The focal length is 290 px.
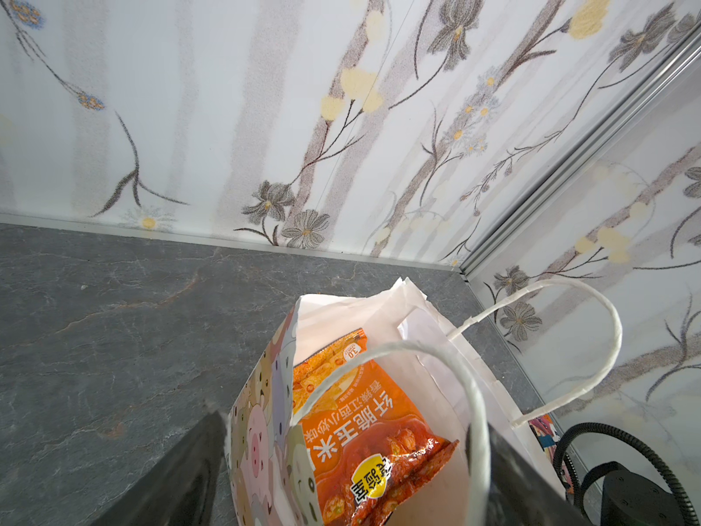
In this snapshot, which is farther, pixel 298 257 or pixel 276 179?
pixel 298 257

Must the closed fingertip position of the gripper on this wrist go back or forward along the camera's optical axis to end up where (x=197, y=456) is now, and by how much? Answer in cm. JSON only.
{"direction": "back", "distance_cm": 1.7}

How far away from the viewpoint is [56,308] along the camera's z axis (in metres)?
0.35

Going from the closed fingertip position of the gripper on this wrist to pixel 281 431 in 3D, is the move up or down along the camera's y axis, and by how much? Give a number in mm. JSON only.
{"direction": "down", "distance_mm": 37}

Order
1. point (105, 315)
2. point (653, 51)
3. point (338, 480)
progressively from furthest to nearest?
point (653, 51), point (105, 315), point (338, 480)

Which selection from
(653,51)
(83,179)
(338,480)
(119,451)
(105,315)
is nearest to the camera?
(338,480)

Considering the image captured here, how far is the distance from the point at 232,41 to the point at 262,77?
0.05 m

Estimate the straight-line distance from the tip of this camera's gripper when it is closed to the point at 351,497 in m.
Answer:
0.15

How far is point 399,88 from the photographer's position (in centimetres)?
49.2

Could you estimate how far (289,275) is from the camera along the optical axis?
566mm

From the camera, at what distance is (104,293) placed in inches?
15.12

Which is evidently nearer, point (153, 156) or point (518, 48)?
point (153, 156)

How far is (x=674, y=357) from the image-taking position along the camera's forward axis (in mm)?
610

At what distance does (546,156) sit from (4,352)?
40.74 inches

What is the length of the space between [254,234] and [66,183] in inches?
11.15

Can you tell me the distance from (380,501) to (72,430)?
0.31 meters

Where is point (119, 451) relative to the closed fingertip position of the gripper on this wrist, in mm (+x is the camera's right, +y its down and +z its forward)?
(-236, 131, 204)

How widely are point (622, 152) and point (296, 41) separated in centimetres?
76.7

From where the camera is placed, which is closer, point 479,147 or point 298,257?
point 298,257

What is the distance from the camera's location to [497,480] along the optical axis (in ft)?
0.24

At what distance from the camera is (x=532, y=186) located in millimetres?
822

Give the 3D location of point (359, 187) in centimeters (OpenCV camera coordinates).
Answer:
(1.9, -14.7, 61.0)

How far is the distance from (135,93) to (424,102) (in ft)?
1.45

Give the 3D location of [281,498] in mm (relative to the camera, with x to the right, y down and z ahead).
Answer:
(-40, 128, 171)

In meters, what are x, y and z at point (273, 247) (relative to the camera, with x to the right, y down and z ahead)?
(-0.165, -0.032, 0.622)

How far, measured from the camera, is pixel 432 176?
0.67m

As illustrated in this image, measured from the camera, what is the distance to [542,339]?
805mm
